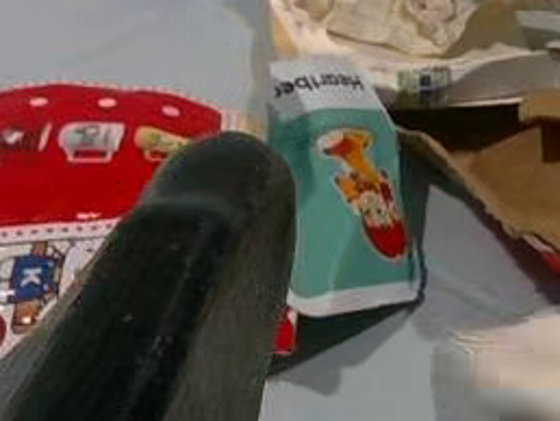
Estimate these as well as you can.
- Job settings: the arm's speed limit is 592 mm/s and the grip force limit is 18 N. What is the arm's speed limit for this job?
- The arm's speed limit is 592 mm/s.
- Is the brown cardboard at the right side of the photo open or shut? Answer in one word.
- Open
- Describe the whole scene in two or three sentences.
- A dark, rounded gripper finger reaches up from the lower left, in front of a teal and white packet with a cartoon character on it. To the left is a red and white item printed with small pictures, including a bear in a blue top with a letter K. Torn brown cardboard and some crumpled, pale material are at the right and top right.
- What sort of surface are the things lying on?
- They are lying on a plain, pale grey-blue surface.
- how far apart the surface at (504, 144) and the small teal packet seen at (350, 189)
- About 79 millimetres.
